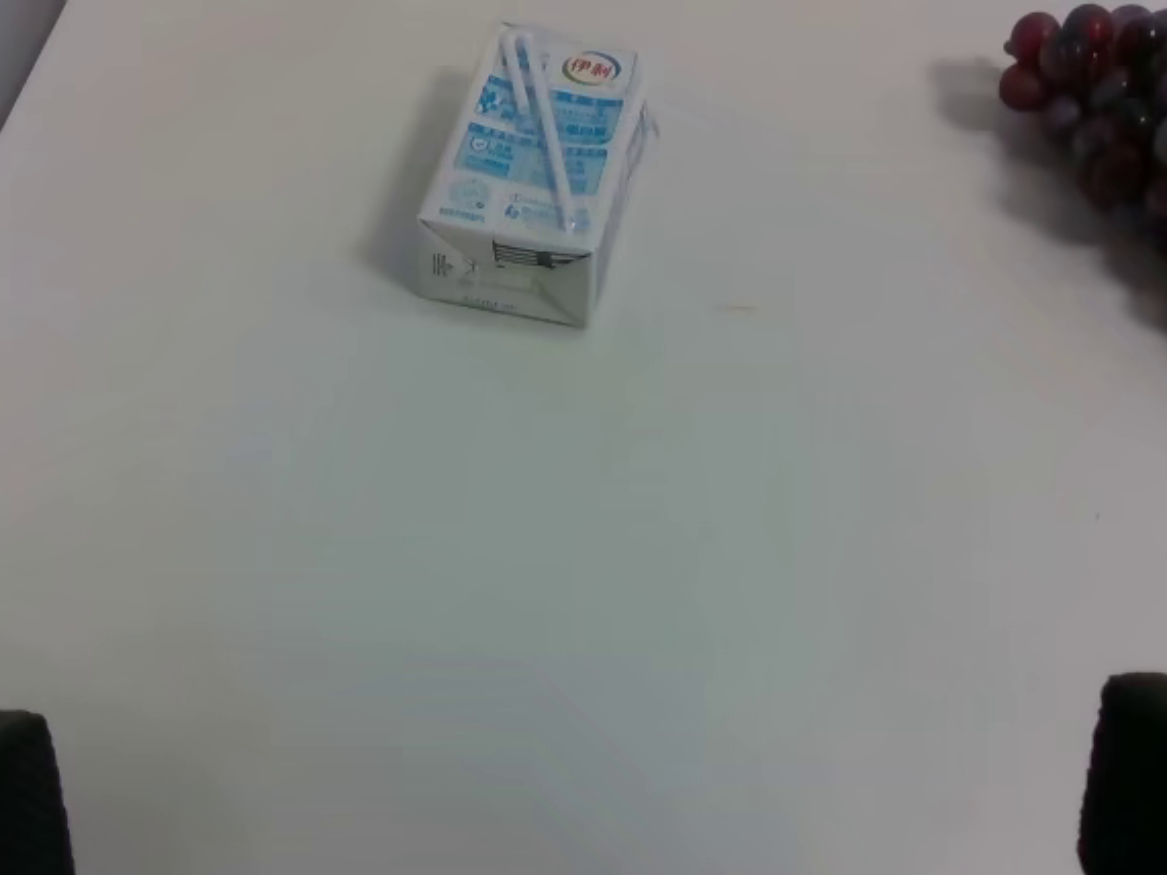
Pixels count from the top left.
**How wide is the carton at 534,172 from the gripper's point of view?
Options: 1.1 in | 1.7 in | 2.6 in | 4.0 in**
2.6 in

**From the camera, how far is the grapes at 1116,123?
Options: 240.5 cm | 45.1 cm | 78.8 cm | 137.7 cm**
45.1 cm

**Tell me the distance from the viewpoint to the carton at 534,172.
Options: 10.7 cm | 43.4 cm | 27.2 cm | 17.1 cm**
43.4 cm

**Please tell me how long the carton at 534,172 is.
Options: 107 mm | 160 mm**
107 mm

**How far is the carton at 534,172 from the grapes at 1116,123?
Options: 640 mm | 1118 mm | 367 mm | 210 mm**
210 mm

